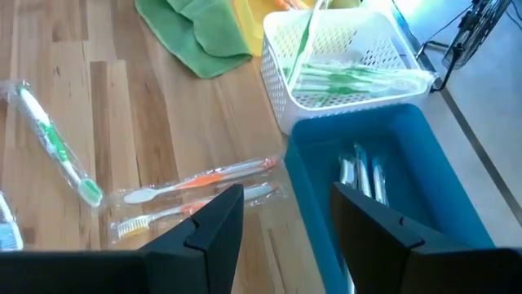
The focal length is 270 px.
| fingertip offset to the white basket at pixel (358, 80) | 10.7 cm to the right, 1.6 cm up, 25.0 cm forward |
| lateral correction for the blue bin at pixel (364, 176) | right |
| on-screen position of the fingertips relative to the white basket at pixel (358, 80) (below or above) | below |
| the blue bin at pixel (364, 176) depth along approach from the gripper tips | 21.5 cm |
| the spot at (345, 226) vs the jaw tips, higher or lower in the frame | lower |
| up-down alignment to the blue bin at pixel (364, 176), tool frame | 10.3 cm down |
